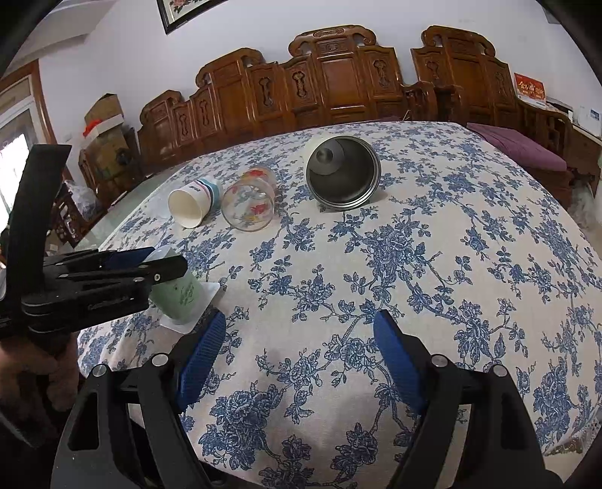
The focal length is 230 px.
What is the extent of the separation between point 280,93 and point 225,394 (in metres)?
1.500

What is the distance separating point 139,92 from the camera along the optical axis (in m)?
1.298

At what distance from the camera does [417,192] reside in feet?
0.907

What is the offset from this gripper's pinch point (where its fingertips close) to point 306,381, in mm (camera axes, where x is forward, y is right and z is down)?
(10, 3, 49)

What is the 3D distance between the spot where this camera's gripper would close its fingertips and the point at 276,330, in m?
0.056

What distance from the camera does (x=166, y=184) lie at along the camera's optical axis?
0.651 m

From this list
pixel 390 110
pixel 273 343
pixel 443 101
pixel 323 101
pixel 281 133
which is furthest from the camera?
pixel 281 133

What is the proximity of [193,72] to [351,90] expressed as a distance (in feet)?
3.778

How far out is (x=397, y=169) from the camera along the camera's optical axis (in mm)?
337

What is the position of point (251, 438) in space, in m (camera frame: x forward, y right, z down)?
(0.113, -0.032, 0.120)

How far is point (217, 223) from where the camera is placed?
334 millimetres

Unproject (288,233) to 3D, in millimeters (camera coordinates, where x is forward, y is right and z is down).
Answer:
(269, -14, -23)

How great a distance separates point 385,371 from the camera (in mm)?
130

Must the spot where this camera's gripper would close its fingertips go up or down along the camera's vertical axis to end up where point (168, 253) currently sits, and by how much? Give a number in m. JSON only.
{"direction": "up", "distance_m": 0.037}

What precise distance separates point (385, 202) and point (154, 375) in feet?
0.935

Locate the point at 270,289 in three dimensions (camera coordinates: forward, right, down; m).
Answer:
(0.209, -0.027, 0.032)

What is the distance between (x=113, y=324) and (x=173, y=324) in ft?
0.392

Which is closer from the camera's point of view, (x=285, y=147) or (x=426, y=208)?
(x=426, y=208)

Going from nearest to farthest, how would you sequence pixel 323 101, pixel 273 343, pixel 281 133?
1. pixel 273 343
2. pixel 323 101
3. pixel 281 133

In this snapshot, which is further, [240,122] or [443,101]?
[240,122]

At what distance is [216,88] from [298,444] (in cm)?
178.0

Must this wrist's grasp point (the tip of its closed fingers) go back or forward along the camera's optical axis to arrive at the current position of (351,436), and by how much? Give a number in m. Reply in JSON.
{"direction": "back", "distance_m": 0.026}

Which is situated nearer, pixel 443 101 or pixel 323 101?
pixel 443 101

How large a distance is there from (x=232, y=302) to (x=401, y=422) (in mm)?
173

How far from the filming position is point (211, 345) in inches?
3.81

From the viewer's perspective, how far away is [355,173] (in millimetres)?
282

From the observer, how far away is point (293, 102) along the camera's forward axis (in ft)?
3.904
